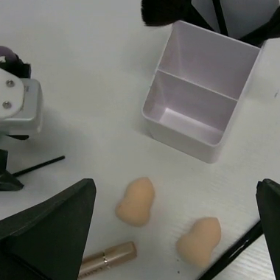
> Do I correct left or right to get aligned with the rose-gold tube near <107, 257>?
Left for the rose-gold tube near <107, 257>.
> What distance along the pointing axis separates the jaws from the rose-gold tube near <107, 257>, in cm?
The rose-gold tube near <107, 257>: 3.2 centimetres.
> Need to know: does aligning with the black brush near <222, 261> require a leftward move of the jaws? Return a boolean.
false
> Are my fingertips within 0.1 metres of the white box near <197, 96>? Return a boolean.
false
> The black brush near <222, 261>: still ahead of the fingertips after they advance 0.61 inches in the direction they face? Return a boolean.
true
